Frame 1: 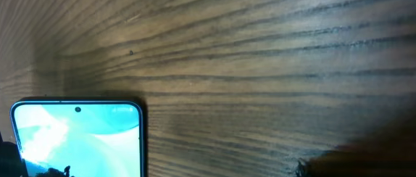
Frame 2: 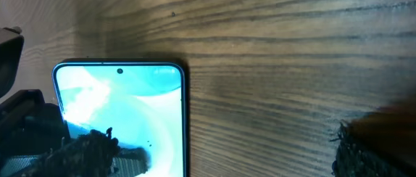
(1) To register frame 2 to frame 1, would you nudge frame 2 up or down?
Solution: down
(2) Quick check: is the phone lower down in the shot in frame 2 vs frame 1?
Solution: no
